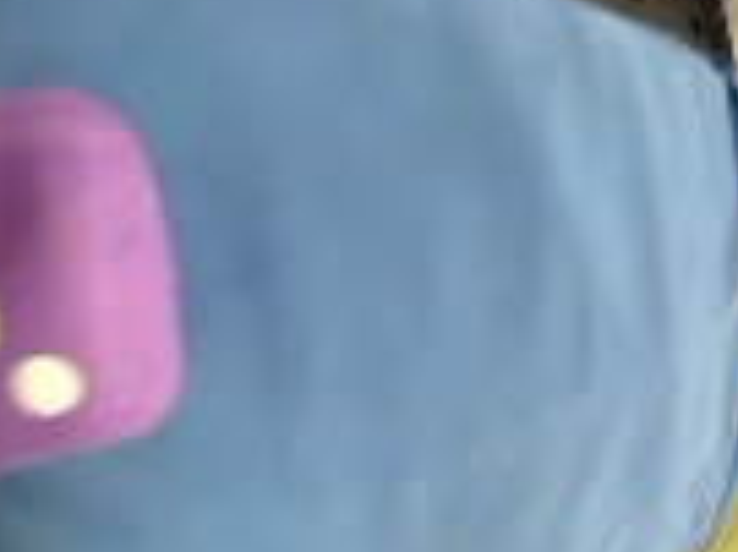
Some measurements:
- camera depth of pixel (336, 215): 12.9 centimetres
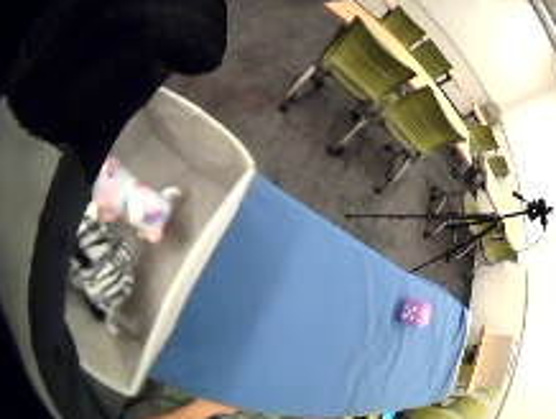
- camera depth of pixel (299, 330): 33.6 centimetres
